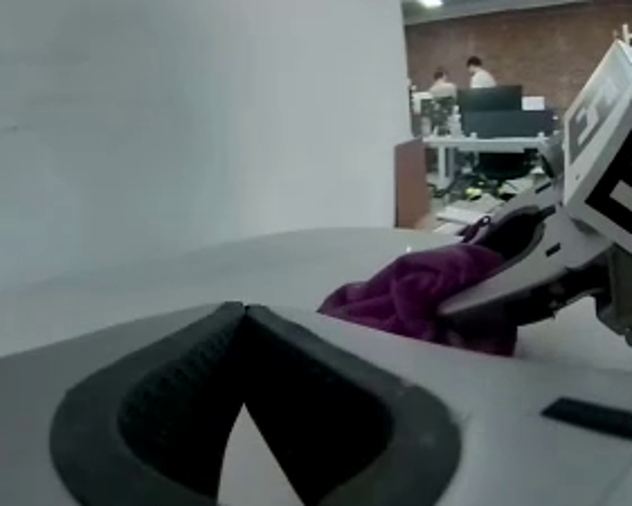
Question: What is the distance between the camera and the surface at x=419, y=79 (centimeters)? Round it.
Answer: Approx. 456 cm.

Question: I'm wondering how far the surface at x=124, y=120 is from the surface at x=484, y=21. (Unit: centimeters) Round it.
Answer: Approx. 544 cm.

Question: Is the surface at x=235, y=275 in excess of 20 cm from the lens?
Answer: Yes.

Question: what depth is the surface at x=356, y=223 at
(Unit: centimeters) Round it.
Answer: Approx. 110 cm.

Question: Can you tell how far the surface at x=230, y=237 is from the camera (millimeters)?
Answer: Approx. 612 mm.

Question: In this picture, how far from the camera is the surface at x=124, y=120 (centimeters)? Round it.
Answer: Approx. 38 cm.

